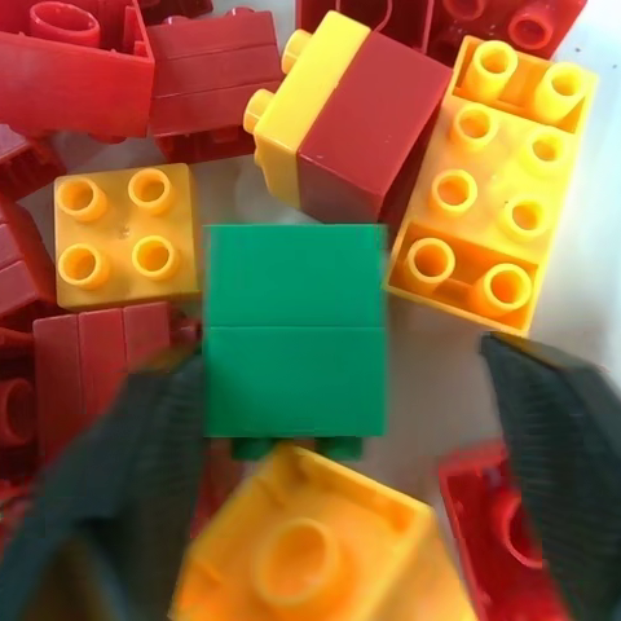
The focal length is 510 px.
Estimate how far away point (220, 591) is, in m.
0.081
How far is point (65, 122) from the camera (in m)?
0.103
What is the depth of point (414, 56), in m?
0.101
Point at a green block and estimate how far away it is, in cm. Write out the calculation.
Position in the image: (276, 274)
Edges: (207, 275), (382, 275)
Apparent size = 382 - 207 = 175 px
Physical size ≈ 3.2 cm
Depth = focal length · physical size / apparent size = 510 · 3.2 / 175 = 9.3 cm
